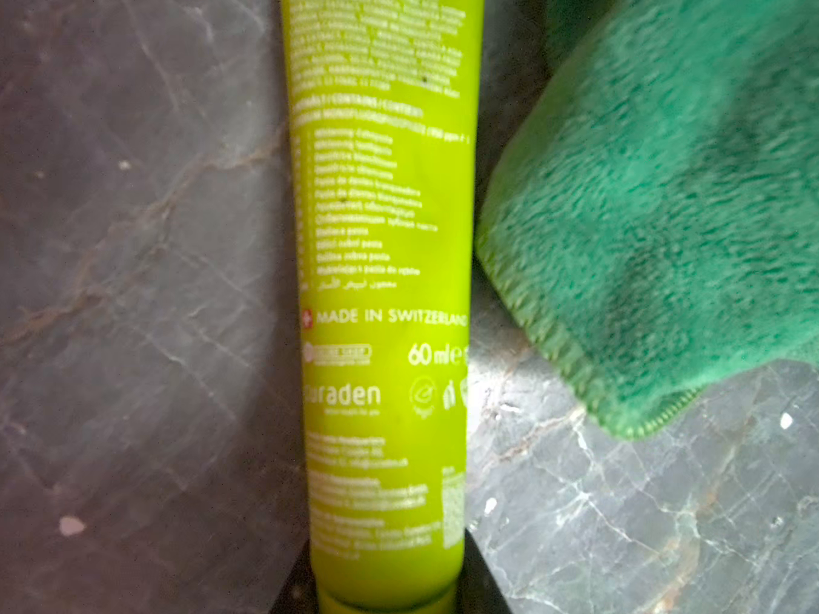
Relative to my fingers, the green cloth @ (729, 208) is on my right.
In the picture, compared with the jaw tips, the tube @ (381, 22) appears higher.
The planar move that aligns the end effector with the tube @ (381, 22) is 1 mm to the left and 100 mm up.
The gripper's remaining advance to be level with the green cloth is 16 mm.
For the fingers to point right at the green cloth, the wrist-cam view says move up.
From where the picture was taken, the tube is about 77 mm away.
